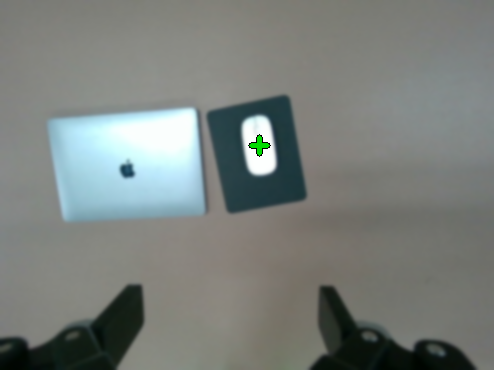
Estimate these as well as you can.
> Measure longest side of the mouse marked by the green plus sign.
11.3 cm
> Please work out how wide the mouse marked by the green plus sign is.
5.8 cm
